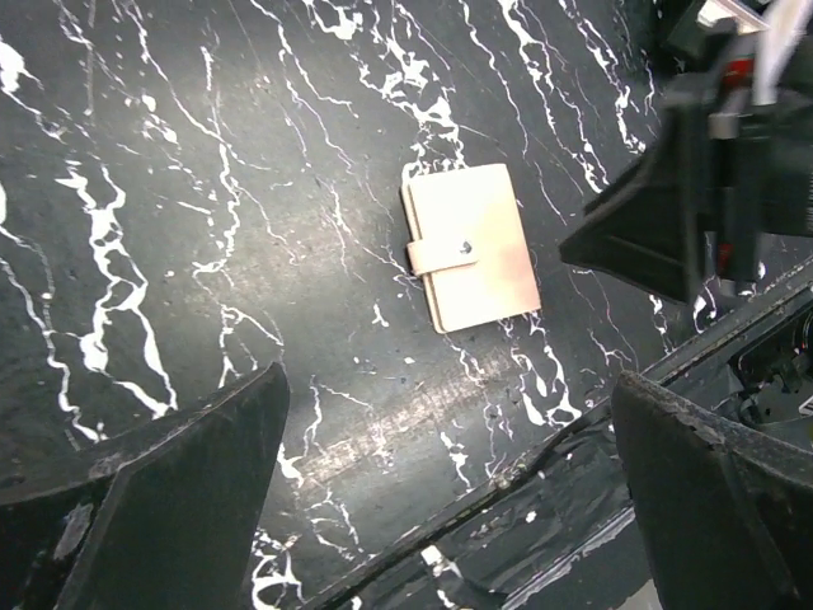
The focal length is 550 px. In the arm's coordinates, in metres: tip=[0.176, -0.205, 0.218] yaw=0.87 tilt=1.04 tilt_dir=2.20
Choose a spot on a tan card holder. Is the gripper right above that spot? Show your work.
Tan card holder: pixel (469, 254)
Where the gripper would land: (323, 374)
Gap right in the picture: about 0.090 m
Gap up in the picture: about 0.078 m
Picture right, in the arm's axes = (cos(yaw), sin(yaw)) = (cos(0.87), sin(0.87)) = (0.645, 0.764)
Picture up, in the arm's axes = (-sin(yaw), cos(yaw)) = (-0.764, 0.645)
Move = gap right * picture right + gap up * picture up = 0.090 * (0.645, 0.764) + 0.078 * (-0.764, 0.645) = (-0.002, 0.119) m
New position = tip + move = (0.176, -0.205) + (-0.002, 0.119) = (0.174, -0.086) m
Length of the move = sqrt((-0.002)^2 + 0.119^2) = 0.119 m
Lined up (within 0.02 m)? 0.119 >= 0.02, so no
